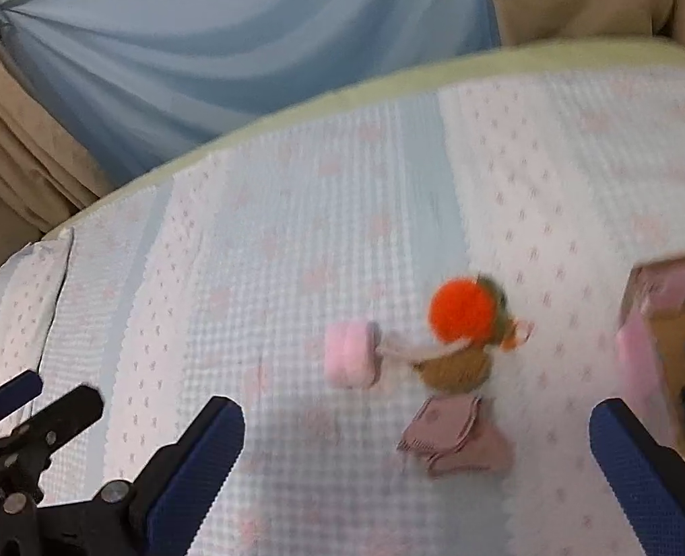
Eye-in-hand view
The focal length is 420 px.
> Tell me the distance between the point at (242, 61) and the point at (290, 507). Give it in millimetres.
roughly 957 mm
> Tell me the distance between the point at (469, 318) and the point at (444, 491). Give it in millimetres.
roughly 177 mm
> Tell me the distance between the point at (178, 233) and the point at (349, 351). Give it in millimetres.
roughly 463 mm
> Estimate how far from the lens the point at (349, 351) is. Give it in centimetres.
roughly 44.2 cm
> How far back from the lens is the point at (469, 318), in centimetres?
roughly 39.3 cm
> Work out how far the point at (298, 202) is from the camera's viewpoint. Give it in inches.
roughly 25.2 in
